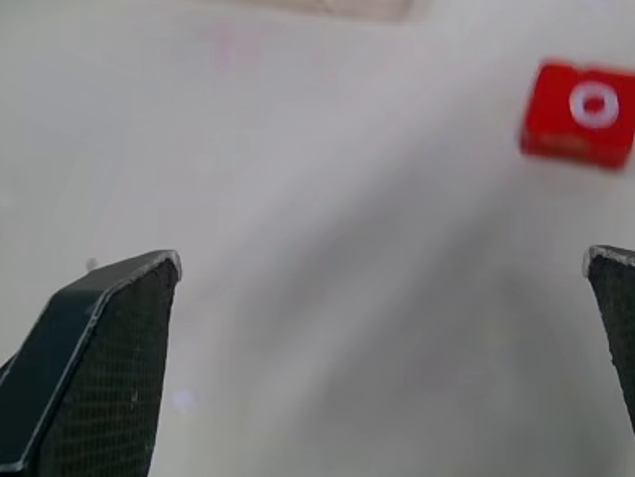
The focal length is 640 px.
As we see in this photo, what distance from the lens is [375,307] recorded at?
0.17 meters

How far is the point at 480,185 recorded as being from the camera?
182 millimetres

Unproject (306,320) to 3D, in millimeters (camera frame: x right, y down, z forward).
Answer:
(-3, 22, 172)

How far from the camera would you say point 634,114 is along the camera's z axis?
0.17 m

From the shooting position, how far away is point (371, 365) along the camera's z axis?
16.2 cm

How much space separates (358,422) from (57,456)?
10.3 cm

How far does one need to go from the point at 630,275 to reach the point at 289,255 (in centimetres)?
10.7

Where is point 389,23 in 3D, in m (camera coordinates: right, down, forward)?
(0.025, -0.075, 0.220)

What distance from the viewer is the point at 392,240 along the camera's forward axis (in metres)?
0.18

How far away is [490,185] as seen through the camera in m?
0.18

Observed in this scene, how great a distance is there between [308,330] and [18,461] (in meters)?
0.12

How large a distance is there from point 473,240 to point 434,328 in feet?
0.09

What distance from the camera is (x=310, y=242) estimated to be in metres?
0.18

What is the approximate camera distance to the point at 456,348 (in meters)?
0.16

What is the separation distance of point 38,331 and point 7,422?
0.040 ft

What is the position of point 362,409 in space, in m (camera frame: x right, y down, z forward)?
(0.011, 0.042, 0.157)

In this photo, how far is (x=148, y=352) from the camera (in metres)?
0.09
